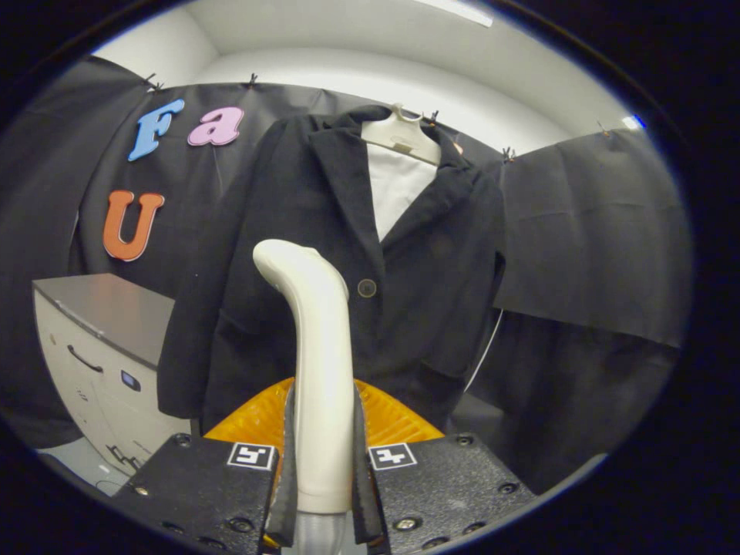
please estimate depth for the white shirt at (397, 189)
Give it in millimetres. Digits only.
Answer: 315
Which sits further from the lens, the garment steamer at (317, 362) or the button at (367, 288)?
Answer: button
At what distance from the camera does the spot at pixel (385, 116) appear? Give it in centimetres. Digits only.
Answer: 35.1
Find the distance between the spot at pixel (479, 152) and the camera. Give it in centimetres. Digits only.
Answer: 91.2
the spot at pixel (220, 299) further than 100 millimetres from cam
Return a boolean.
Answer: true
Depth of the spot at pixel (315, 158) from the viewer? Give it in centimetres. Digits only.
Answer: 28.7
